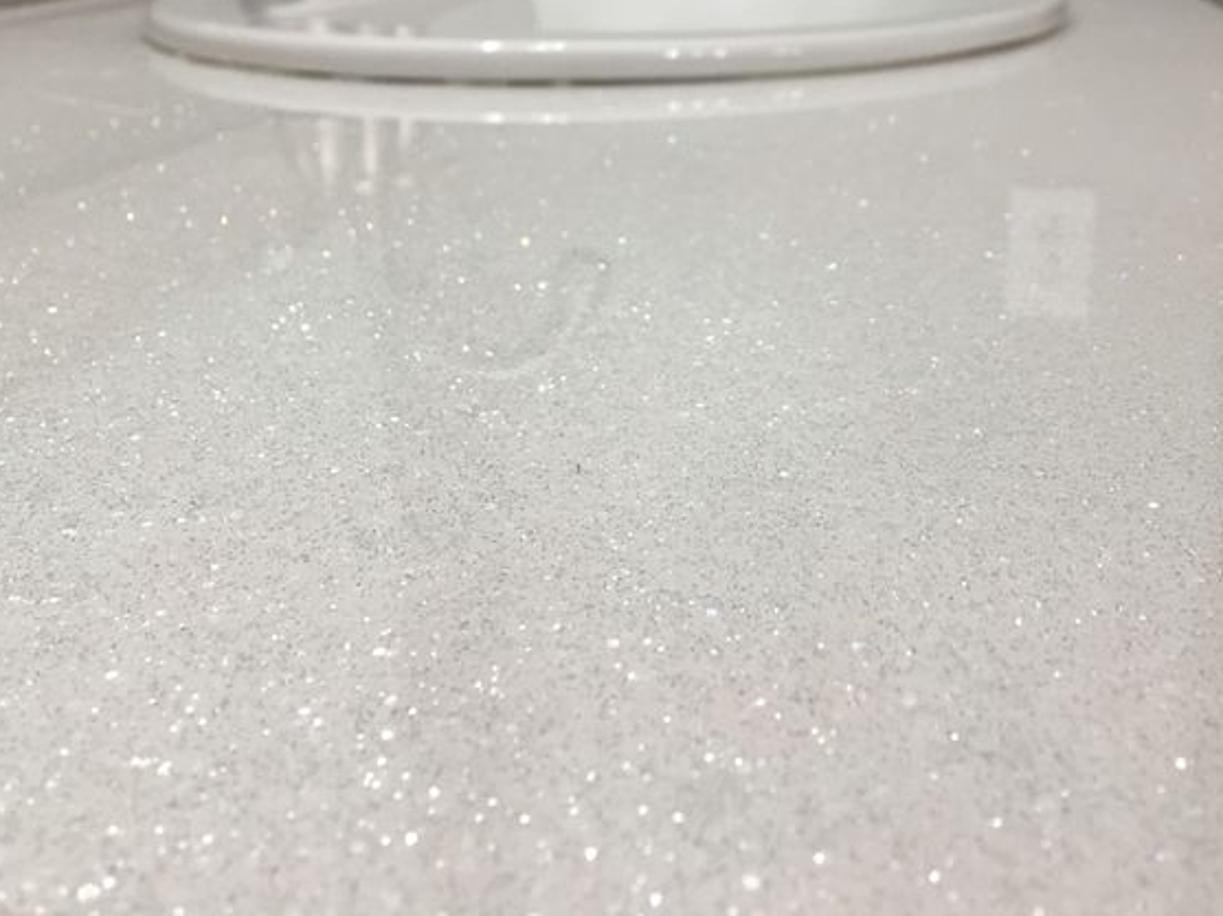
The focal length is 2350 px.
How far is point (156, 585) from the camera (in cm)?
59.2
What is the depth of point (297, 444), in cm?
63.9
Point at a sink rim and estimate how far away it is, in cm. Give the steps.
Pixel: (596, 53)
Opposite edges: (148, 34), (1063, 20)
Size in pixels = sqrt((1063 - 148)^2 + (34 - 20)^2) = 915 px
Real size ≈ 38.7 cm
Distance = focal length * real size / size in pixels = 2350 * 38.7 / 915 = 99.4 cm
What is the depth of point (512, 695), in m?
0.565
